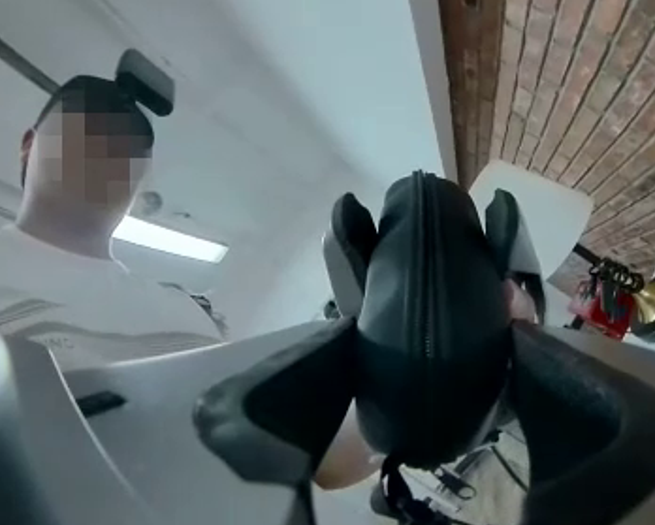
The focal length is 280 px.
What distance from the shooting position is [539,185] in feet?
1.047

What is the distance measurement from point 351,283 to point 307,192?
326.1 centimetres

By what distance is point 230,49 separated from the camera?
1633mm

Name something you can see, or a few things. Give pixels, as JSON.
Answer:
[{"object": "pull cord", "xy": [437, 516]}]

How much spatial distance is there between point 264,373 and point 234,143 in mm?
2504

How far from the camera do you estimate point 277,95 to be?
2.125m

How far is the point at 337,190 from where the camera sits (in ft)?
10.369

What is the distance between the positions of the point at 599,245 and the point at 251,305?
3.755 m

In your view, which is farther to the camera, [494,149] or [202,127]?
[202,127]

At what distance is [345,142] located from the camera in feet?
7.022

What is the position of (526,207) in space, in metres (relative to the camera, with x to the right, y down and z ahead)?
(0.273, -0.066, 0.327)

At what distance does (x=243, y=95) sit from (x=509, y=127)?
195.2 centimetres

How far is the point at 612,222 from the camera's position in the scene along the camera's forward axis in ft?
2.134

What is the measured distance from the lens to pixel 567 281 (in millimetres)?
1572

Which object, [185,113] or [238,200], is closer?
[185,113]

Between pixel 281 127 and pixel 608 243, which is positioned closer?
pixel 608 243

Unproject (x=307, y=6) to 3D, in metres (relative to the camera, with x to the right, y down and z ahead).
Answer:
(-0.124, -0.739, 0.665)

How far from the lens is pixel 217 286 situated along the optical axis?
359.6 cm
